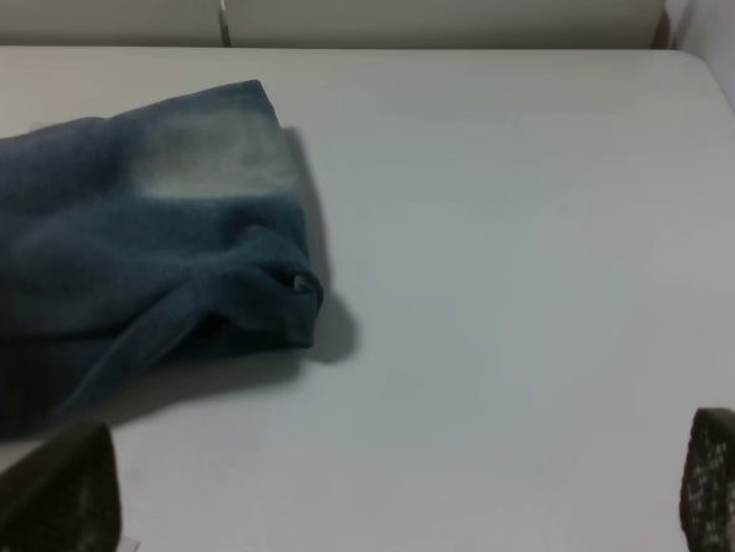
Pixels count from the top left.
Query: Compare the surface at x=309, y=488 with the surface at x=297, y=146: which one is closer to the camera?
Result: surface at x=309, y=488
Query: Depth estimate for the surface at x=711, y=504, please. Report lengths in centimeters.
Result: 10.4
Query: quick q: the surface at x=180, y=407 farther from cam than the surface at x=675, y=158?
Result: No.
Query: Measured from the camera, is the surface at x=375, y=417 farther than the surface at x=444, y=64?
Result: No.
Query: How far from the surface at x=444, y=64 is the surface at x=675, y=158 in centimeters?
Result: 21.5
